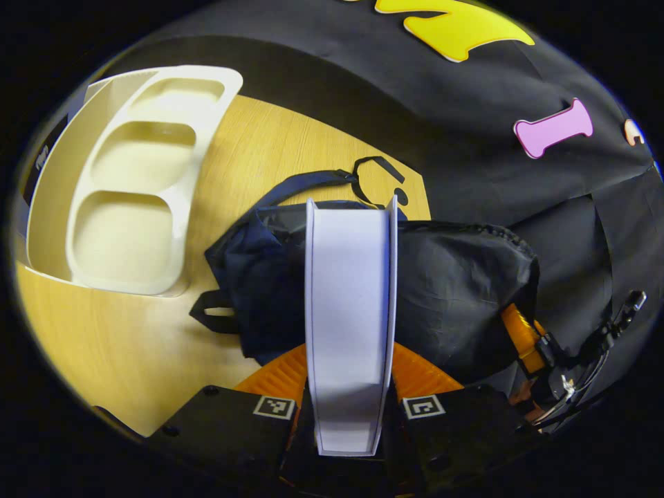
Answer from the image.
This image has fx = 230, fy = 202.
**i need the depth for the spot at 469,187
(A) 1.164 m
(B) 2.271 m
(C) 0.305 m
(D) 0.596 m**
(D) 0.596 m

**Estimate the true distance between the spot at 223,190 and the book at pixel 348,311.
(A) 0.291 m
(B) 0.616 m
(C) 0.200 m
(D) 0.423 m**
(A) 0.291 m

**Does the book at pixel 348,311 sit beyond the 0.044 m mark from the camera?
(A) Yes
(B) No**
(A) Yes

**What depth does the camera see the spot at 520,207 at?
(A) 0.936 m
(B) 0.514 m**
(B) 0.514 m

